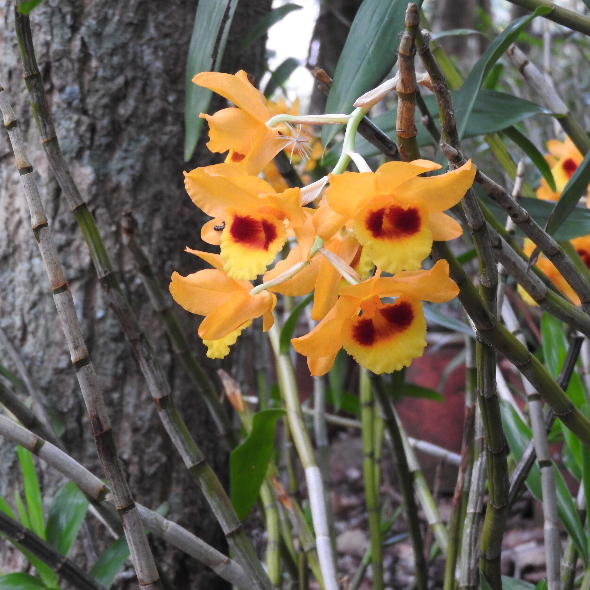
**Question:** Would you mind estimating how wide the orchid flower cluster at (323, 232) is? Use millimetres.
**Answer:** It's about 105 mm across.

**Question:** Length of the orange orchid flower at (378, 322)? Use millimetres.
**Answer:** Roughly 53 mm.

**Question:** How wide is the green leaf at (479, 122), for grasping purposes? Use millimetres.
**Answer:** Roughly 20 mm.

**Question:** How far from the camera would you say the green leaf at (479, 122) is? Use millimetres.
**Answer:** Its depth is about 361 mm.

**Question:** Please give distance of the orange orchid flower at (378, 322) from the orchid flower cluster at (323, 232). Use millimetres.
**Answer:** It comes to 40 mm.

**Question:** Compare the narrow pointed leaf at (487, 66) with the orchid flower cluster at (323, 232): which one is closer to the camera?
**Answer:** The orchid flower cluster is in front.

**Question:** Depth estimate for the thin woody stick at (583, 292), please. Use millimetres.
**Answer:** 292 mm, roughly.

